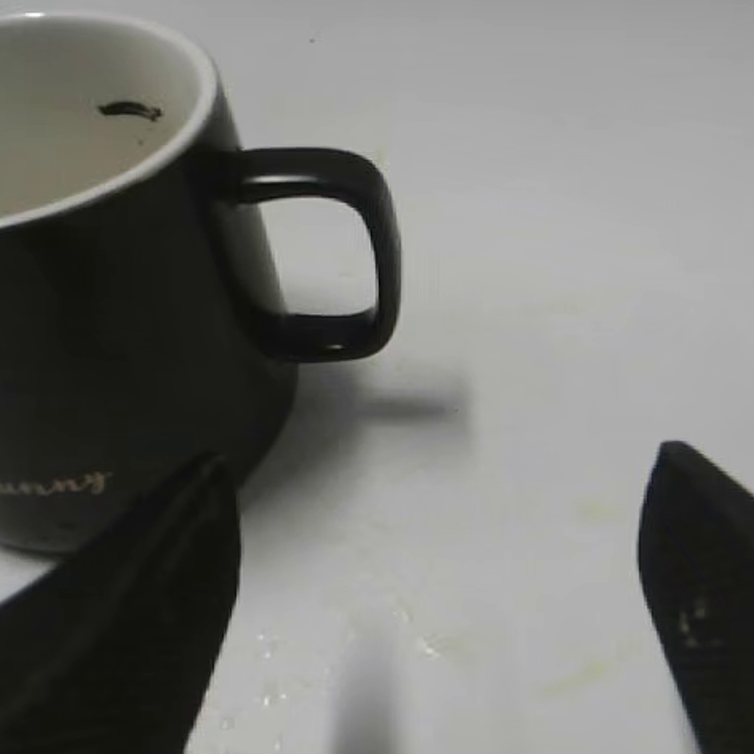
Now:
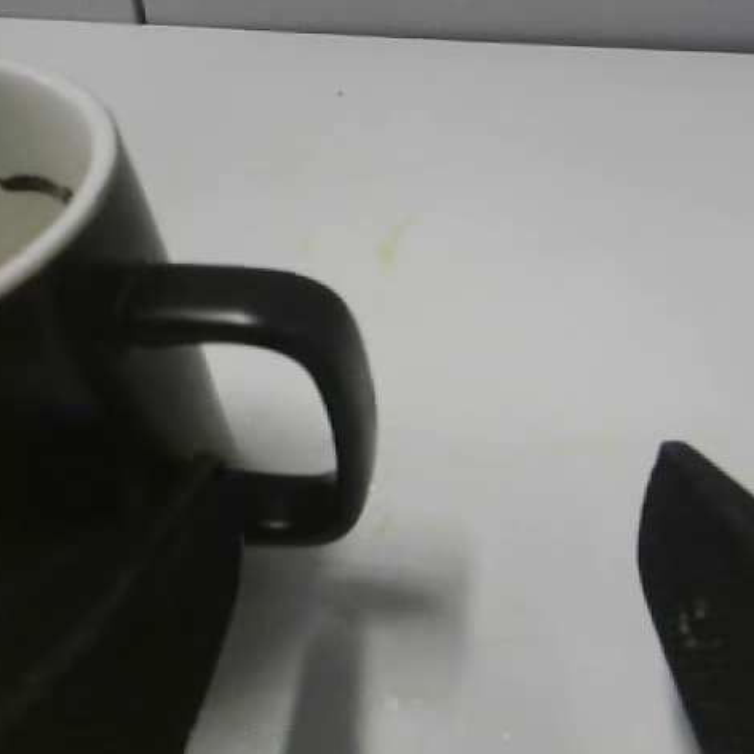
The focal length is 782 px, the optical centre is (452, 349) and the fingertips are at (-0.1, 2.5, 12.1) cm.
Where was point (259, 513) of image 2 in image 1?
[321, 340]
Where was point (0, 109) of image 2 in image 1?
[106, 50]
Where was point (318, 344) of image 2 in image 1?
[367, 195]
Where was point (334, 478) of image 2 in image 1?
[374, 307]
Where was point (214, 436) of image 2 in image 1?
[274, 295]
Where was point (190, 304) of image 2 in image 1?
[281, 172]
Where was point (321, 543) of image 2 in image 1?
[360, 358]
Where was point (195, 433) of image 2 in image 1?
[264, 291]
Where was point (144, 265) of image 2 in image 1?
[240, 151]
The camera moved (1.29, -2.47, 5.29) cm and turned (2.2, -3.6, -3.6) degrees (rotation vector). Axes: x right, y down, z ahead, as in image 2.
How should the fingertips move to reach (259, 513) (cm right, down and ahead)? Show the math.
Match in image 1: (321, 340)
Lens distortion: small
With the camera's turn undone = (321, 340) rotated by (-2.2, 3.6, 3.6) degrees = (371, 363)
Disparity in y = 363 − 513 = -150 px
Pixels from centre = 363 − 349 = 14 px
Depth = (focal length × move down − pixels from centre × move ahead) ÷ disparity = (782 × (-2.47) − 14 × 5.29) ÷ (-150) = (-1931.54 − 74.06) ÷ (-150) = -2005.6 ÷ (-150) = 13.4 cm
Right of the camera = (x − centre x) × depth ÷ focal length = (259 − 452) × 13.4 ÷ 782 = -3.3 cm
Down from the camera = (y − centre y) × depth ÷ focal length = (513 − 349) × 13.4 ÷ 782 = 2.8 cm
From the fingertips = (right, down, depth) − fingertips = (-3.3, 2.8, 13.4) − (-0.1, 2.5, 12.1) = (-3.2, 0.3, 1.3) cm
Between the fingers? maybe
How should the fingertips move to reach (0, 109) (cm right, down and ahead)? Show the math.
Match in image 1: (106, 50)
Lens distortion: small
With the camera's turn undone = (106, 50) rotated by (-2.2, 3.6, 3.6) degrees = (185, 72)
Disparity in x = 185 − 0 = 185 px
Pixels from centre = 185 − 452 = -267 px
Depth = (focal length × move right − pixels from centre × move ahead) ÷ disparity = (782 × 1.29 − (-267) × 5.29) ÷ 185 = (1008.78 − (-1412.43)) ÷ 185 = 2421.21 ÷ 185 = 13.1 cm
Right of the camera = (x − centre x) × depth ÷ focal length = (0 − 452) × 13.1 ÷ 782 = -7.6 cm
Down from the camera = (y − centre y) × depth ÷ focal length = (109 − 349) × 13.1 ÷ 782 = -4.0 cm
From the fingertips = (right, down, depth) − fingertips = (-7.6, -4.0, 13.1) − (-0.1, 2.5, 12.1) = (-7.5, -6.5, 1.0) cm
Between the fingers? no
